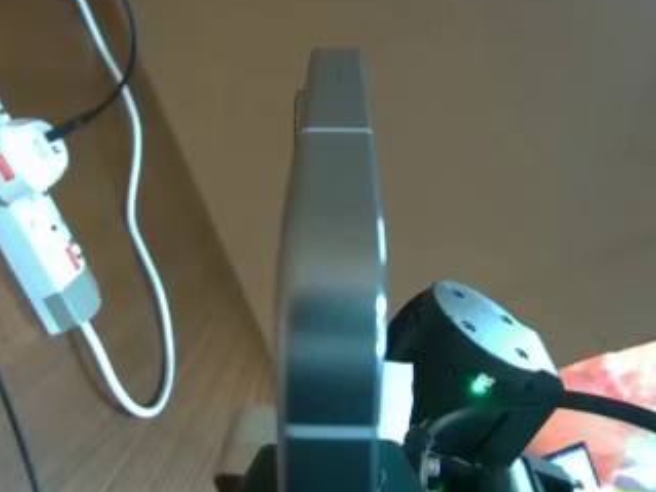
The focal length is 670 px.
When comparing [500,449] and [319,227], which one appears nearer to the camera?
[319,227]

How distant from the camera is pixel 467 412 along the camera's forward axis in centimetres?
26.4

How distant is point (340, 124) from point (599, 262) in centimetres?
86.0

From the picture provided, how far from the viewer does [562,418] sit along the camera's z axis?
2.547 meters

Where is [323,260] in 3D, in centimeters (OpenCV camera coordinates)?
(0.0, 0.1, 6.0)

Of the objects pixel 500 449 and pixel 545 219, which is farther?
pixel 545 219

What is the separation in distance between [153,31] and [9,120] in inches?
15.76

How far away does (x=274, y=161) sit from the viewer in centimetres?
86.2

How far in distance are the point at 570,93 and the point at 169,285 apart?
0.522 metres

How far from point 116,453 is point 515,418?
1.127ft

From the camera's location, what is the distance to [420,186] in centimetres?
84.9

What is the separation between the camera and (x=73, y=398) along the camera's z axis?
0.479 metres

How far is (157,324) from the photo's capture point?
0.639 meters

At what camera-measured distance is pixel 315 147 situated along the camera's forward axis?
0.076 metres

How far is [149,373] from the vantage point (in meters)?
0.595

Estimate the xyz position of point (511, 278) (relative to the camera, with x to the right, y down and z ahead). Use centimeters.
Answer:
(24.1, 4.3, 87.7)

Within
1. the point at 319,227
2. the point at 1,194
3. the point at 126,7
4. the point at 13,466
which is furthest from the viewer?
the point at 126,7

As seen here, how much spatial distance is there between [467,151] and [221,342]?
38.1 cm

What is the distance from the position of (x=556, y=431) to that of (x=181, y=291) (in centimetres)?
220.7

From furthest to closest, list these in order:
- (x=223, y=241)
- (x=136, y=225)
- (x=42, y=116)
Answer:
(x=223, y=241), (x=136, y=225), (x=42, y=116)

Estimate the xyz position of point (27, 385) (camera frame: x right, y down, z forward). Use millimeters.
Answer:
(-197, 92, 436)

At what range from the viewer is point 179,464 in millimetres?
592

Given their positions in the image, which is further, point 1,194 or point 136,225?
point 136,225
